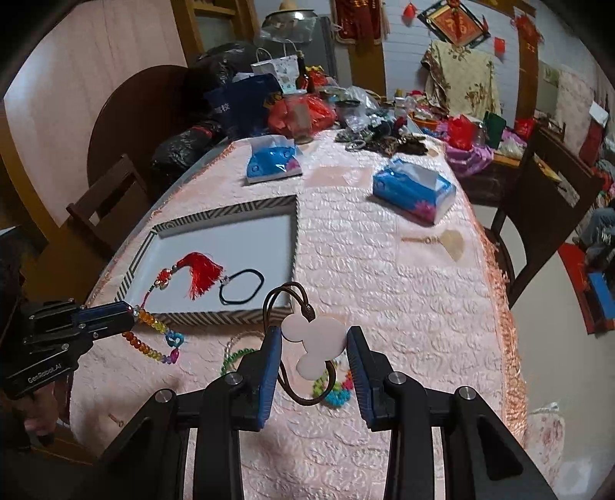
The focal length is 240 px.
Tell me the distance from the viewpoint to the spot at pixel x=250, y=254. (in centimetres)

37.0

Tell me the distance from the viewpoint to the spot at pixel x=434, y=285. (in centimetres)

28.4

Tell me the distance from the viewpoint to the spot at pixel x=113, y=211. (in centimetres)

69.9

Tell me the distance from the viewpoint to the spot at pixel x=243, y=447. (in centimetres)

19.5

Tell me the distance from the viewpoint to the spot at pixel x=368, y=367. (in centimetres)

8.7

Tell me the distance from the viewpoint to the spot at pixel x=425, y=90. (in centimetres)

181.5

